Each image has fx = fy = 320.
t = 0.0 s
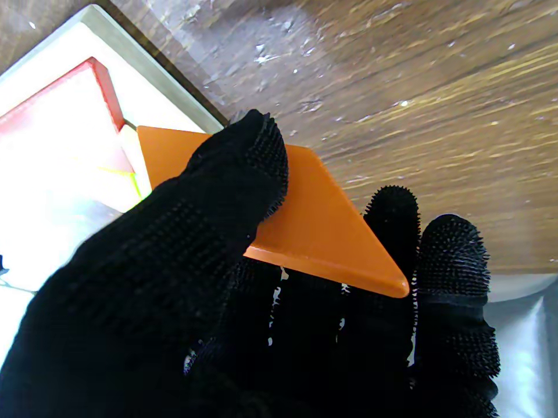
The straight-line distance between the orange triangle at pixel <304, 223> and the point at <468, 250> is 0.05 m.
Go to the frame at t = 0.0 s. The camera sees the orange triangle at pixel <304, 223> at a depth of 0.10 m.
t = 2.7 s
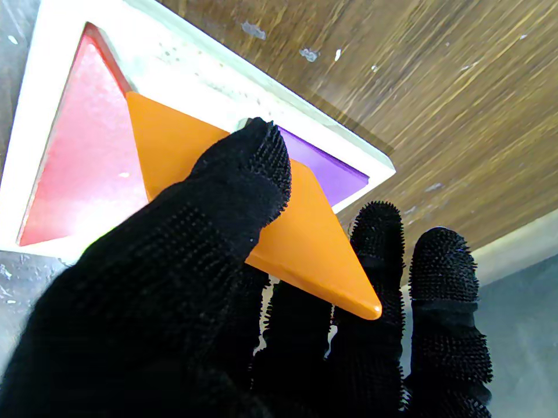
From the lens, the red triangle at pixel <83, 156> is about 0.13 m away.
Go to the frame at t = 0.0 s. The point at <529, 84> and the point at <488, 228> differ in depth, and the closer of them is the point at <529, 84>.
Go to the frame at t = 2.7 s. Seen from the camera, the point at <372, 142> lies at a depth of 0.17 m.
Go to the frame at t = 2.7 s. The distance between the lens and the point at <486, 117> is 0.16 m.
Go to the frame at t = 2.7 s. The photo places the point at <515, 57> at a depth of 0.13 m.
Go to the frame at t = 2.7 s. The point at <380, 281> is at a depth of 0.11 m.
